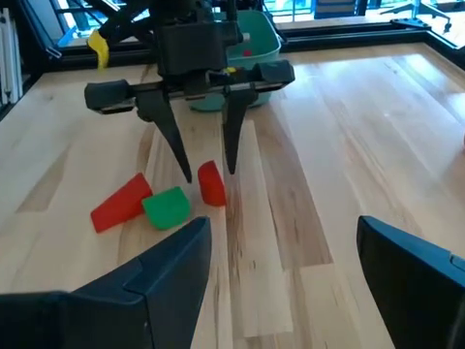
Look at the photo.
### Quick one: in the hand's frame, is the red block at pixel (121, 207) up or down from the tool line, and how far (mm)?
80mm down

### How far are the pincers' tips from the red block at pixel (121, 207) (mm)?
240mm

